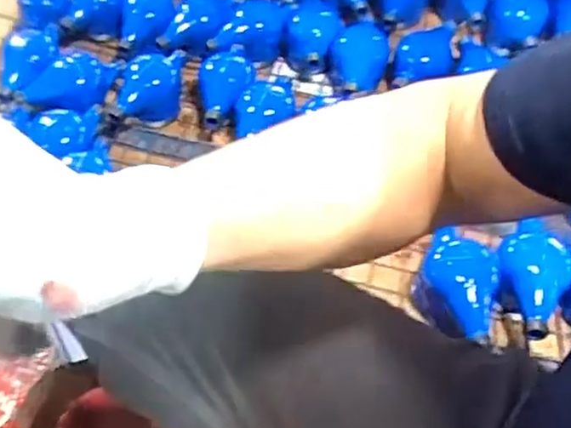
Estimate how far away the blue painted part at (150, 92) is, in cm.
94.8
